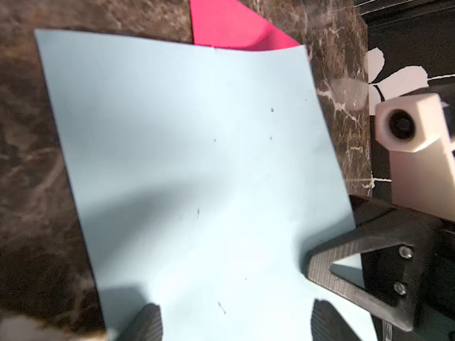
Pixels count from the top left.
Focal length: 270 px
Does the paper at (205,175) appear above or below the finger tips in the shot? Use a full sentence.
In the shot, the paper at (205,175) is above the finger tips.
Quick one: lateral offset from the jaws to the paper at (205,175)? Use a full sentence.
The sideways correction needed to align the end effector with the paper at (205,175) is 1.2 cm left.
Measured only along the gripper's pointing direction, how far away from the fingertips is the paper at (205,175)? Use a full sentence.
The approach depth from the fingertips to the paper at (205,175) is about 4.1 cm.
